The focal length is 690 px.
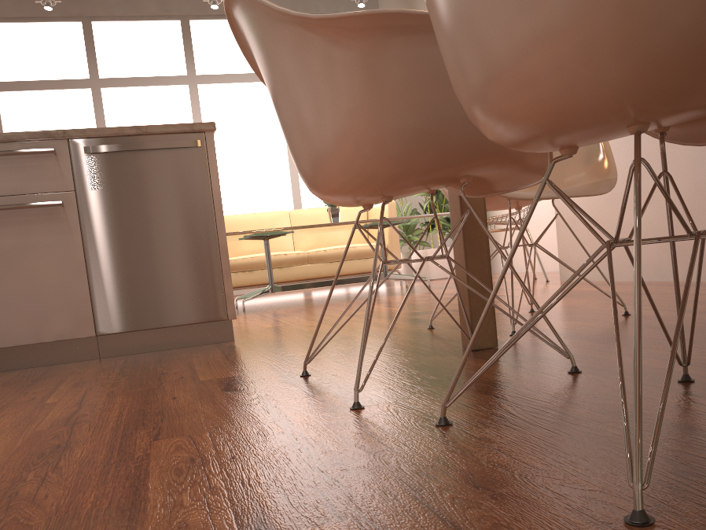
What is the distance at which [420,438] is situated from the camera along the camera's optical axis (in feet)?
3.46

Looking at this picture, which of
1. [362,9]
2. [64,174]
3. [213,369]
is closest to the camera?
[213,369]

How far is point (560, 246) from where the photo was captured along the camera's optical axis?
457cm

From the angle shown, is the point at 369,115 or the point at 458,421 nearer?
the point at 458,421

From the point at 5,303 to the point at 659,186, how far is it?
8.19ft

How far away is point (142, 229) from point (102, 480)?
1900 mm

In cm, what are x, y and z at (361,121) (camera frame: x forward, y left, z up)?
(137, -2, 27)

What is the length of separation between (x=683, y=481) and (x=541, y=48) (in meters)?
0.51

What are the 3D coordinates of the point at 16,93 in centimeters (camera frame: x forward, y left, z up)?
(742, 350, 178)

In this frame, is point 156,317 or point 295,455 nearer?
point 295,455

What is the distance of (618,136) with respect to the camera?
0.94 meters

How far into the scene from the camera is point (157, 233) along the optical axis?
9.21ft

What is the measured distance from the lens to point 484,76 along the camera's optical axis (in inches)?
34.7

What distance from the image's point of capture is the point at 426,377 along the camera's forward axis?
158 cm

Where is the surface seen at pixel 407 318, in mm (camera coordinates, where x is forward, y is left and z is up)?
(3106, -245, -239)

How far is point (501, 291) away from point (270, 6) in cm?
311

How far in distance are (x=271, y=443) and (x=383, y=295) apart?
4062 millimetres

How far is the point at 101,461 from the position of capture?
1115 millimetres

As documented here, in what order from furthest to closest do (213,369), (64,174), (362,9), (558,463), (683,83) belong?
(362,9), (64,174), (213,369), (558,463), (683,83)

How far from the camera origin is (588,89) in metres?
0.79

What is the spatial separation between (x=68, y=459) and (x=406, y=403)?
0.61 metres

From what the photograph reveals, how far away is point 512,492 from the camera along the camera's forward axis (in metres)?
0.78
